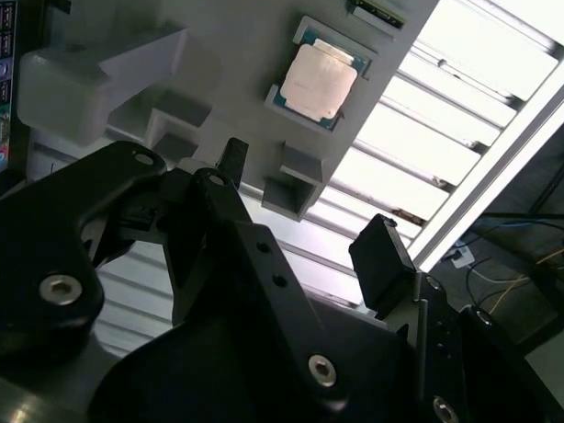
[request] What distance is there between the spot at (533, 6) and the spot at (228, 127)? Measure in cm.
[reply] 22.3 centimetres.
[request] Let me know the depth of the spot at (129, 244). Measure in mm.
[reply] 96 millimetres.
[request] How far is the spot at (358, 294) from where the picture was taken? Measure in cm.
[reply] 37.8 centimetres.
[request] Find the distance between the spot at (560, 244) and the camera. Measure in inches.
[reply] 51.6 inches.
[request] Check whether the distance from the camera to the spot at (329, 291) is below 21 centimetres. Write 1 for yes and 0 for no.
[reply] 0
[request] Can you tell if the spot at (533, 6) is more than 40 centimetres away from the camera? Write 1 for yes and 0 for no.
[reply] 0
